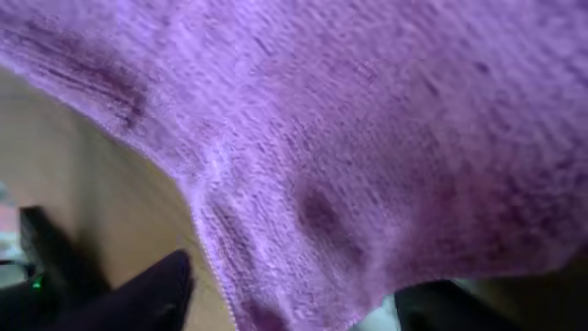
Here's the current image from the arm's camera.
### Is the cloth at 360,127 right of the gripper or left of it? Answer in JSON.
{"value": "right"}

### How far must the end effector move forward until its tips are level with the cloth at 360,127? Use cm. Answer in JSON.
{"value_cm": 2.2}

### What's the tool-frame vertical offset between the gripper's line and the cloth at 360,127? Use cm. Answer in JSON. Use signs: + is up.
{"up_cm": 4.2}

